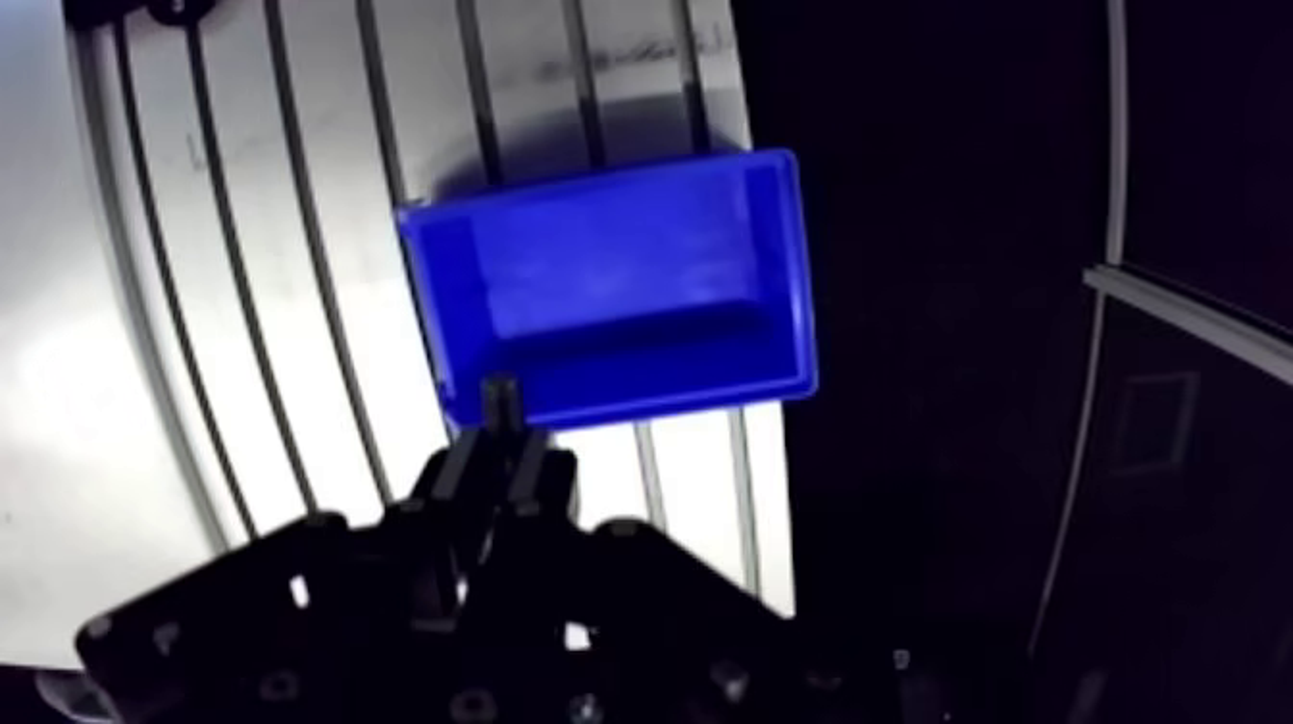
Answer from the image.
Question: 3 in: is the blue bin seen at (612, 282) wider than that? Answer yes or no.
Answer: yes

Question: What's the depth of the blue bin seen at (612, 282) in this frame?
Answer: 0.362 m

